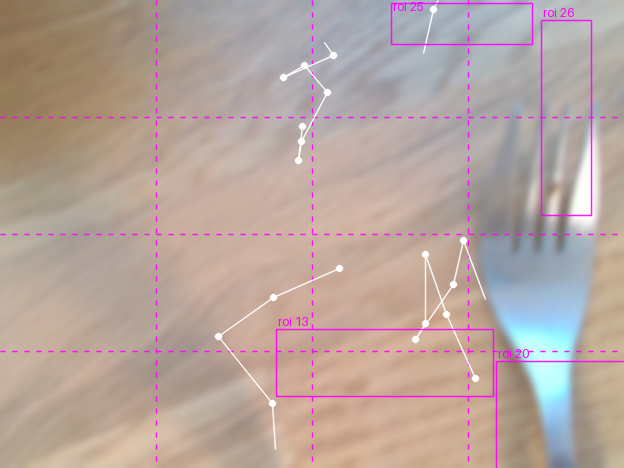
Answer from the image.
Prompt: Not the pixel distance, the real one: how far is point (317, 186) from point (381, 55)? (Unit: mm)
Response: The 3D distance between point (317, 186) and point (381, 55) comes to 41 millimeters.

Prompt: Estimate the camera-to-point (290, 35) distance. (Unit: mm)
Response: In this image, the depth of point (290, 35) is roughly 165 millimeters.

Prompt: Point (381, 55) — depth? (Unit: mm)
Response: Point (381, 55) sits 166 millimeters from the camera.

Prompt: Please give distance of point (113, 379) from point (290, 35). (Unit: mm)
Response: The distance from point (113, 379) to point (290, 35) is 106 millimeters.

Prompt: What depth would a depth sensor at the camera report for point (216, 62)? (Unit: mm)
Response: Seen from the camera, point (216, 62) lies at a depth of 165 millimeters.

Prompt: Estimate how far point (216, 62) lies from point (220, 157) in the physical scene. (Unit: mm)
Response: The actual distance between point (220, 157) and point (216, 62) is close to 26 millimeters.

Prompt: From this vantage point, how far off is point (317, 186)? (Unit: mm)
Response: The range from the camera to point (317, 186) is 164 millimeters.

